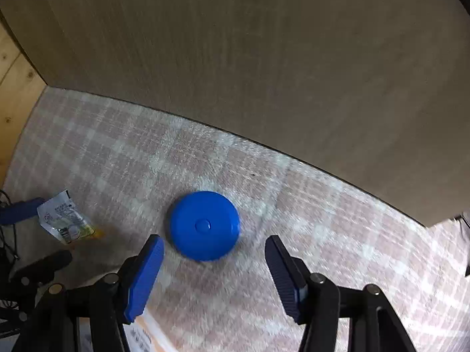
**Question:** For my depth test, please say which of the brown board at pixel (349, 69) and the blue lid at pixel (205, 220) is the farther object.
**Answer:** The blue lid

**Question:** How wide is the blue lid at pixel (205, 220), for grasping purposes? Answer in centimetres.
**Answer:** About 4.7cm

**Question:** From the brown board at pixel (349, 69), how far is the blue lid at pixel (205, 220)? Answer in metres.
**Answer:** About 0.119m

